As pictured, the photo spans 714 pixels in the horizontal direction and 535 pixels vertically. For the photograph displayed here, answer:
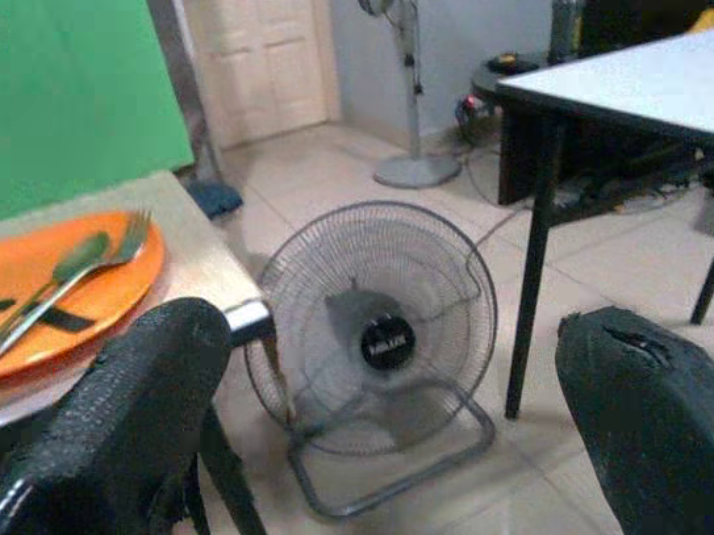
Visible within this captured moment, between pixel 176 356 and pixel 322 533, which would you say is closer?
pixel 176 356

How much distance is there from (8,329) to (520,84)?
0.687 metres

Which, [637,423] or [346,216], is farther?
[346,216]

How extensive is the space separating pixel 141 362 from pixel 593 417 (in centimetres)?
7.0

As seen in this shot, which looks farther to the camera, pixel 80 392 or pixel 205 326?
pixel 205 326

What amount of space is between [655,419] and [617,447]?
0.011m

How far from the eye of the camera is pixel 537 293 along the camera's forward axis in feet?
2.920

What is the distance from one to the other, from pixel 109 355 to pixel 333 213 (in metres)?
0.773

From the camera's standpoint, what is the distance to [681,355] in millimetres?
73

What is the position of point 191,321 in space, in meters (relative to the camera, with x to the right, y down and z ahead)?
(-0.027, 0.009, 0.086)

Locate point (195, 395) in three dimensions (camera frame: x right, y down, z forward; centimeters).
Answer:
(-2.5, 2.0, 8.2)

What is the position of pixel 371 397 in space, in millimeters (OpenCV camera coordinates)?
(25, 233, 950)

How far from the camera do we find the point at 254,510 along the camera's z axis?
50.2 cm

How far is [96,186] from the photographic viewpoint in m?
0.579

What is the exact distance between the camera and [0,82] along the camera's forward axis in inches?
19.77

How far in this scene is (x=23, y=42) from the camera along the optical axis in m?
0.499

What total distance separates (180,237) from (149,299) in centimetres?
9.7

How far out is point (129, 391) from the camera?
65 millimetres

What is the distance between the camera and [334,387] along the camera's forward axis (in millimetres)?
900

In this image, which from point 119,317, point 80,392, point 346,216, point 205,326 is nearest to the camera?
point 80,392

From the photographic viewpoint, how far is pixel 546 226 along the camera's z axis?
821 mm

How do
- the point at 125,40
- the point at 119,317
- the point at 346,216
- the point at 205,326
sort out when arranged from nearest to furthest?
the point at 205,326 → the point at 119,317 → the point at 125,40 → the point at 346,216

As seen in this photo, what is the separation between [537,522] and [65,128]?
2.901ft
